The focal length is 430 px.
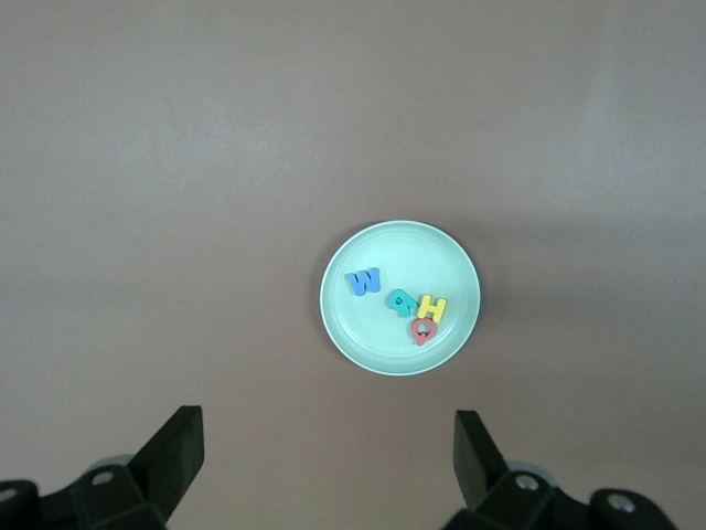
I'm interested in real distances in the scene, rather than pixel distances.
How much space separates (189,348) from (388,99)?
16.25 inches

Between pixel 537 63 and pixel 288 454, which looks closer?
pixel 537 63

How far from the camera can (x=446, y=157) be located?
1.731 ft

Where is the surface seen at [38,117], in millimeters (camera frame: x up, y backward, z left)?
(186, -519, 390)

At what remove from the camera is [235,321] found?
0.57m

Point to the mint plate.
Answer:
(353, 332)

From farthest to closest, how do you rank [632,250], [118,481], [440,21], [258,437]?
[258,437]
[632,250]
[440,21]
[118,481]

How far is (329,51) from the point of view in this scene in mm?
505

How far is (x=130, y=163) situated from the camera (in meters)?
0.53

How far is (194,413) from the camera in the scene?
144mm

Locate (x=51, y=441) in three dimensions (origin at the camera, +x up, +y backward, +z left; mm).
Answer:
(-243, -600, 432)

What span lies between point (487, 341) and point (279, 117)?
0.39 meters

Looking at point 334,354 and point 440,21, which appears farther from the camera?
point 334,354

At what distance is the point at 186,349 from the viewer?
0.58 m

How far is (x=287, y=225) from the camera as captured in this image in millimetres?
544

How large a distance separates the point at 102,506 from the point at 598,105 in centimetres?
60.4

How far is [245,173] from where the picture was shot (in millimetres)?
532

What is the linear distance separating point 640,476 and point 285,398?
52.1 cm
